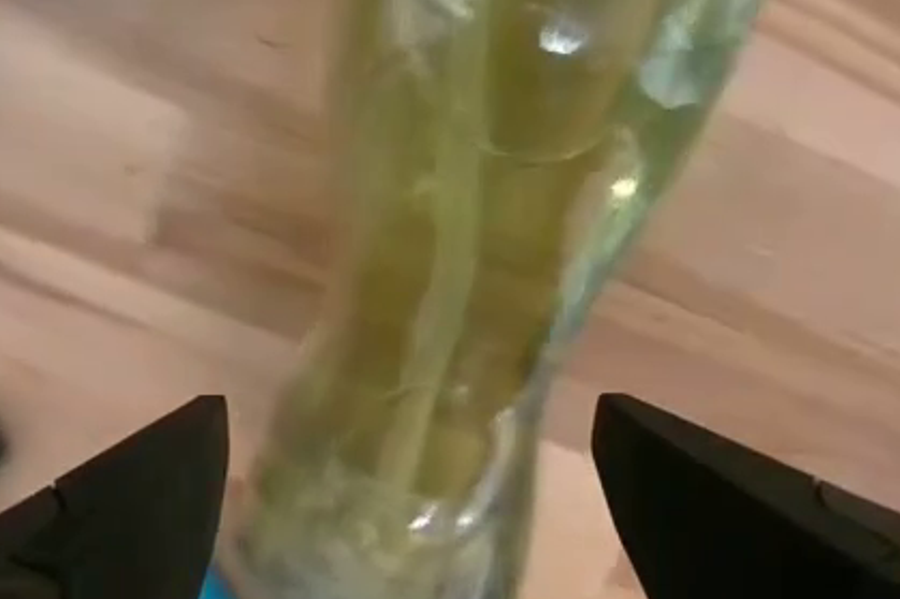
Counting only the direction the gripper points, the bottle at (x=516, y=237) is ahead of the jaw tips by 5 cm.
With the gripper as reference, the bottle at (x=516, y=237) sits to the right.
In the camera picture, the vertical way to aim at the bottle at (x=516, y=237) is up.
